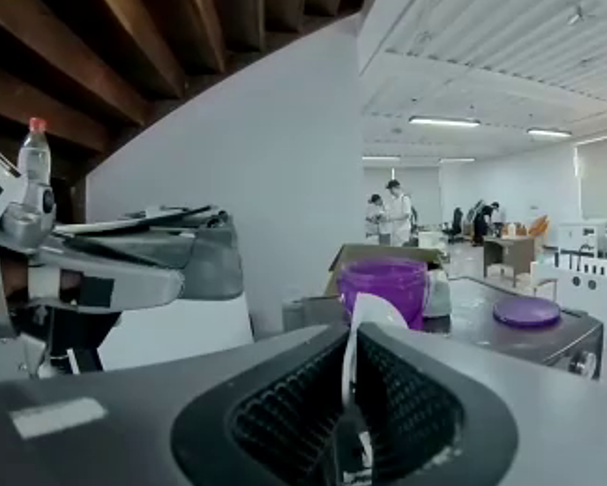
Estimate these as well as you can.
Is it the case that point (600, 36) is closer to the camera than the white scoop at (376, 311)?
no
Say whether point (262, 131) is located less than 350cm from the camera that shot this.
yes
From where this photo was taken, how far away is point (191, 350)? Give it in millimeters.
roughly 473mm
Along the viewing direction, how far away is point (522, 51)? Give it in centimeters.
roughly 181.0cm
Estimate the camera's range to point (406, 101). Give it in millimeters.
roughly 3418mm
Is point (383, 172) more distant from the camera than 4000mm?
yes
